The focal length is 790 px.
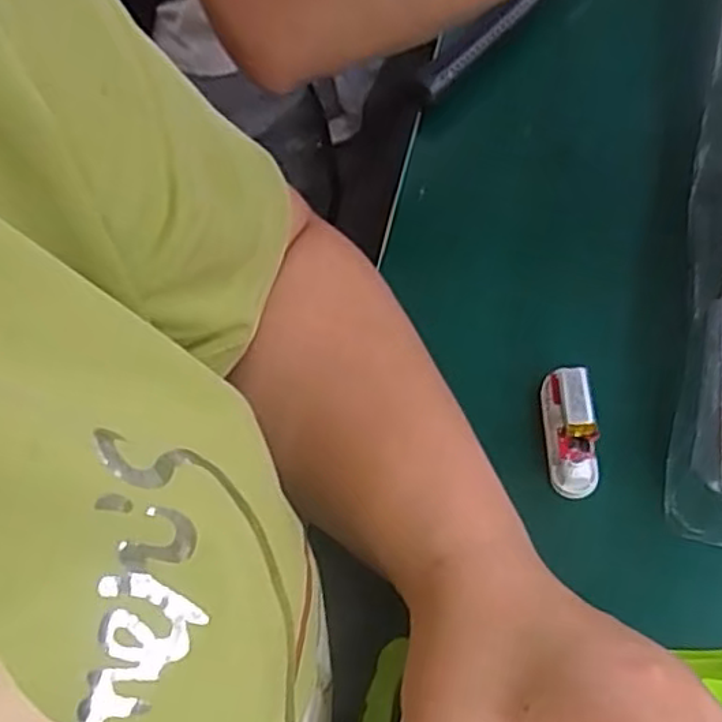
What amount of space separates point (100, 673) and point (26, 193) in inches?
4.60

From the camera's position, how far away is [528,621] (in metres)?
0.211

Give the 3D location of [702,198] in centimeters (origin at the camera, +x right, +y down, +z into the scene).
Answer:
(18.0, -8.3, 40.8)

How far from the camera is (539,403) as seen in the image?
37.0cm

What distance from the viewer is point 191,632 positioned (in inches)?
8.13

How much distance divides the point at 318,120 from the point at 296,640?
49.3 cm

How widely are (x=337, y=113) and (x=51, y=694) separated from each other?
529mm

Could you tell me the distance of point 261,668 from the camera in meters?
0.218

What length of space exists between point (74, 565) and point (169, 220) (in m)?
0.106

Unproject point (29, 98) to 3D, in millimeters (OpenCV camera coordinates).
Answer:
(-71, -55, 201)

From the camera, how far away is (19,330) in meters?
0.196

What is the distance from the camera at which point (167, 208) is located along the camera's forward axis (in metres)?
0.249

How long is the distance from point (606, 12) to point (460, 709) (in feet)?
1.556

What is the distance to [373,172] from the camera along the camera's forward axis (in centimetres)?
66.9

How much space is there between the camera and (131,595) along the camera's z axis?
0.661 ft

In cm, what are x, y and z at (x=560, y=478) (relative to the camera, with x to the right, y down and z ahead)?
(9.0, 5.3, 33.9)

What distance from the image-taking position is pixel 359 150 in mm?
662
